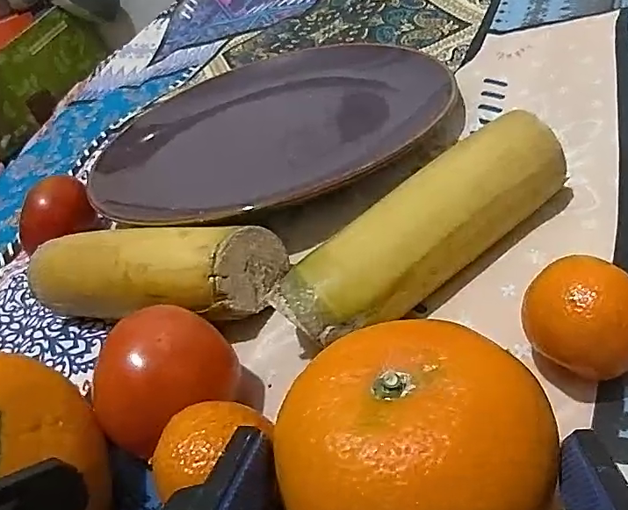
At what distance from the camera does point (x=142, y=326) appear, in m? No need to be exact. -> About 0.15 m
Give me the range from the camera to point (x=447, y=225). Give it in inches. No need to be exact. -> About 6 in
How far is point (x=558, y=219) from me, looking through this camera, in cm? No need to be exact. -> About 17 cm
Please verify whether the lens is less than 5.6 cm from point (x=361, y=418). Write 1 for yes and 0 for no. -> 0
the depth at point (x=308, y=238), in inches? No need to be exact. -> About 8 in
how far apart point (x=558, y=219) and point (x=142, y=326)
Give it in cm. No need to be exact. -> About 14 cm
